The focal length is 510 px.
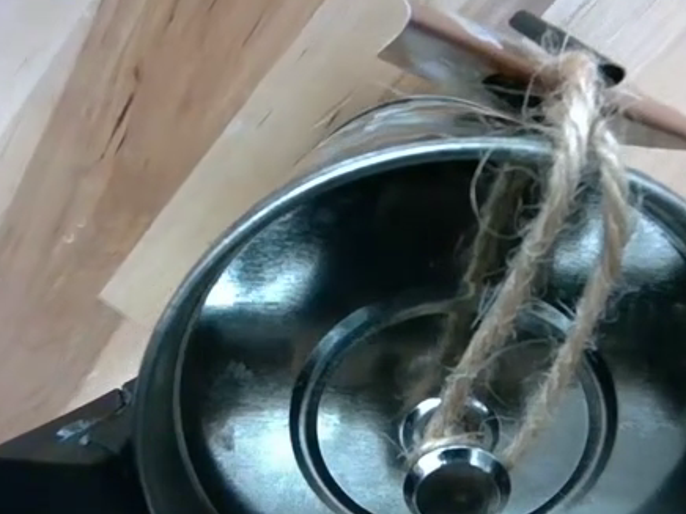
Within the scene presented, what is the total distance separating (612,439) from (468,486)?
0.90 inches

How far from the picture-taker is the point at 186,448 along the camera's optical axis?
2.76 inches

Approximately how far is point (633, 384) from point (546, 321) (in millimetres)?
15

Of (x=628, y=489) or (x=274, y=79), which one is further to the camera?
(x=274, y=79)

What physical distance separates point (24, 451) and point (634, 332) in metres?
0.077

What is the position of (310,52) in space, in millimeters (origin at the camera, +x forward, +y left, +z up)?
(135, 8, 53)

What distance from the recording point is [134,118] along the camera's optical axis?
142 mm

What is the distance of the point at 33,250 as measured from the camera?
0.506 ft

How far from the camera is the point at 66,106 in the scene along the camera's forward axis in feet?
0.466

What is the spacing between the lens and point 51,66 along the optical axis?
0.457ft

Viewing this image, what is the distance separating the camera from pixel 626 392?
0.215 ft

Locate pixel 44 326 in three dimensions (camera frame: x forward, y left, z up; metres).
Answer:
(0.161, 0.090, -0.021)

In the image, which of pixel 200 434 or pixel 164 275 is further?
pixel 164 275

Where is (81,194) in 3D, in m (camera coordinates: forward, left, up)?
(0.149, 0.073, 0.018)

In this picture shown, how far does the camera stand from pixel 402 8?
0.131m

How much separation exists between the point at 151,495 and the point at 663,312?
7.0 centimetres

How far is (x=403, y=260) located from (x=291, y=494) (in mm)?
38

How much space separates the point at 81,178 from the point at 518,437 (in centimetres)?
13.4

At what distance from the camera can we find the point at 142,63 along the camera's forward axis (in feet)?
0.453

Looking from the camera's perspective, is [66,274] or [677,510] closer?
[677,510]

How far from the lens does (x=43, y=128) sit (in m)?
0.144
